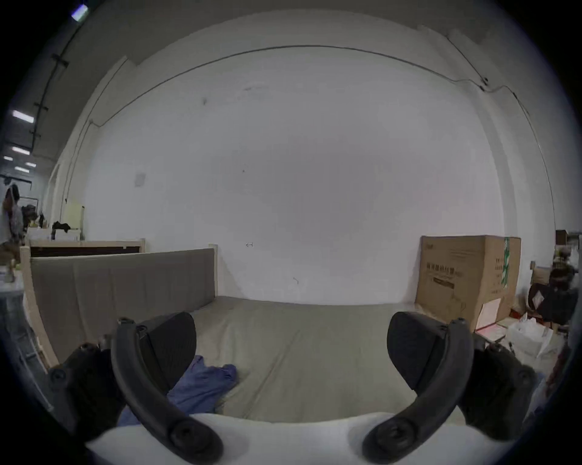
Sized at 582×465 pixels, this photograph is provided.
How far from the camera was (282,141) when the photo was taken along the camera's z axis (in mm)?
1181

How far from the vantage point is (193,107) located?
1312 millimetres

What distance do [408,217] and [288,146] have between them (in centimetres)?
101.6

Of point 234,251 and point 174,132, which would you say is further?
point 174,132

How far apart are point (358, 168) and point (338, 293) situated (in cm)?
88.6

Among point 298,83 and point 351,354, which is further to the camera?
point 298,83

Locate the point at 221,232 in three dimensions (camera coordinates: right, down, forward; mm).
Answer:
(-519, -7, 1211)

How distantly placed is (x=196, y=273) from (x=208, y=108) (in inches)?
60.89

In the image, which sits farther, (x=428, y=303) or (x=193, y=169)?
(x=193, y=169)

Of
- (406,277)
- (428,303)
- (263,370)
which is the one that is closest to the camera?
(263,370)

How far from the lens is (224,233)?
120.7cm

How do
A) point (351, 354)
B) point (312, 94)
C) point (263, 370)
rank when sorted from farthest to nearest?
1. point (312, 94)
2. point (351, 354)
3. point (263, 370)

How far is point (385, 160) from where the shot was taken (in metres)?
1.09

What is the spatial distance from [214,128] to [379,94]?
1.54 metres

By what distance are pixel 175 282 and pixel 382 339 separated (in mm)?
1027

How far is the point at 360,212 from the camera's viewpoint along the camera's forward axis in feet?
3.62

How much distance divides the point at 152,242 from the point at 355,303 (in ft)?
5.99

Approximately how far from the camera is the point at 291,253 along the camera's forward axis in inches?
45.19

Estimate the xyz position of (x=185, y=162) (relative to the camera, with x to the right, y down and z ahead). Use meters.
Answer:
(-0.951, -0.643, 1.283)

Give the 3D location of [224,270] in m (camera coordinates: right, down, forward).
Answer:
(-0.494, 0.278, 1.197)

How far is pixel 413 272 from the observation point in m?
1.04

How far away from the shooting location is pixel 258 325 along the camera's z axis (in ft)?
2.55

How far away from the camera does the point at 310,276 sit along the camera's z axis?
3.695ft
